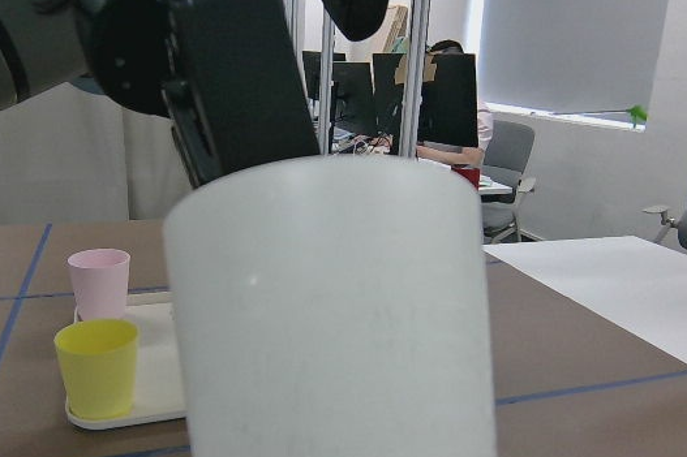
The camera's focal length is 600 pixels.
Query: The cup seen at <98, 348>, length end to end?
[a] 197 millimetres [b] 98 millimetres
Result: b
Query: How much jaw opening does the cup seen at <98, 348> require?
[a] 8 millimetres [b] 67 millimetres [c] 34 millimetres [d] 17 millimetres
Result: b
